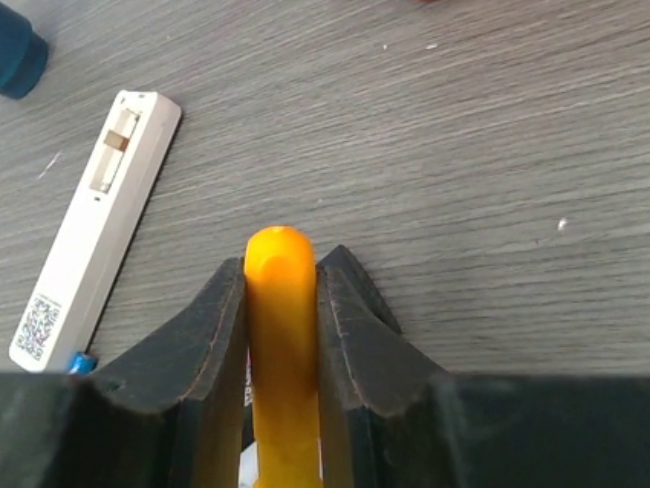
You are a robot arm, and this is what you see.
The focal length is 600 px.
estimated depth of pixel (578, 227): 183mm
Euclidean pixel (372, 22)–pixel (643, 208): 136mm
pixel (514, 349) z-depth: 183mm
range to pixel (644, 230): 173mm
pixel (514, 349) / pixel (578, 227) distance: 41mm
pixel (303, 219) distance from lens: 241mm
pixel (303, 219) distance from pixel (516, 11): 111mm
